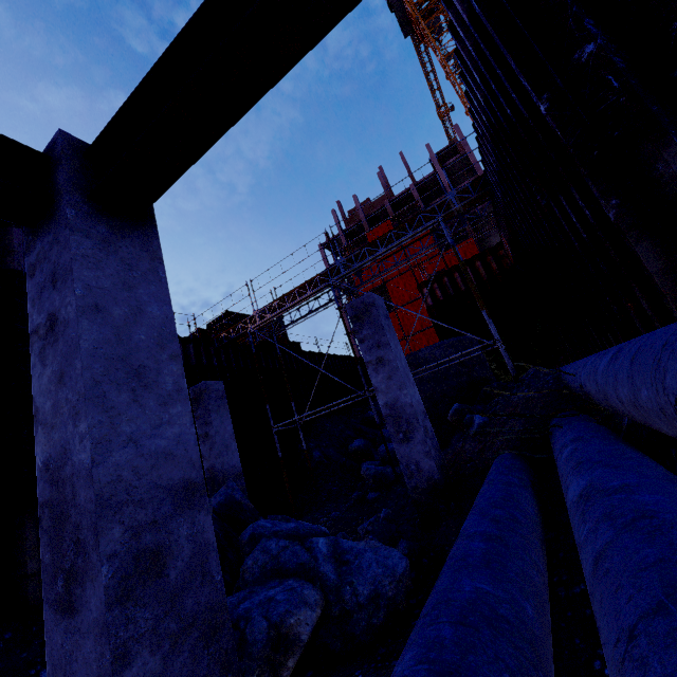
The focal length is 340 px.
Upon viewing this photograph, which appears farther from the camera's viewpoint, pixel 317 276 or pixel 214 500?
pixel 317 276

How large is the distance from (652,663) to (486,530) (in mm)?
2010

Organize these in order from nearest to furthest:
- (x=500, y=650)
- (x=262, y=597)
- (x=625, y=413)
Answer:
(x=500, y=650) < (x=625, y=413) < (x=262, y=597)

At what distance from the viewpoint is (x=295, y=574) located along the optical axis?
3.74 m

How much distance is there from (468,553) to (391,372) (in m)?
3.97

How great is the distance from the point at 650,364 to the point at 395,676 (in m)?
1.82

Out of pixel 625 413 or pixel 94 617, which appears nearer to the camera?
pixel 94 617

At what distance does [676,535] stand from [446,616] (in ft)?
3.60

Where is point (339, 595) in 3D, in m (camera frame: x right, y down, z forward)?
(0.01, 2.73, 3.60)

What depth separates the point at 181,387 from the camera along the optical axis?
88.0 inches

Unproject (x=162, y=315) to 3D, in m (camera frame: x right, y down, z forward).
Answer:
(-1.22, -0.16, 2.34)

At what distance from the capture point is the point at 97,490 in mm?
1628

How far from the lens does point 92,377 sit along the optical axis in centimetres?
181

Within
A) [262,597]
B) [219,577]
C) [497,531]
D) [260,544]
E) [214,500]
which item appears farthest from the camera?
[214,500]

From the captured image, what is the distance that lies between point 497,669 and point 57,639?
6.70 feet

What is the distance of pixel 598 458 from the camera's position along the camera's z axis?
7.50 ft

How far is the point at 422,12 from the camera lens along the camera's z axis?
1441 inches

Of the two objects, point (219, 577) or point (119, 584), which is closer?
point (119, 584)

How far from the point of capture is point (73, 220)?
2084mm

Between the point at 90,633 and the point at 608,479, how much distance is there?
2.67 meters

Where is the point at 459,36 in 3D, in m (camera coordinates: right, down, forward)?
(1.92, -4.79, 5.36)

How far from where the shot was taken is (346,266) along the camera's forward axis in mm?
12141

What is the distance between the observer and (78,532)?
165 cm
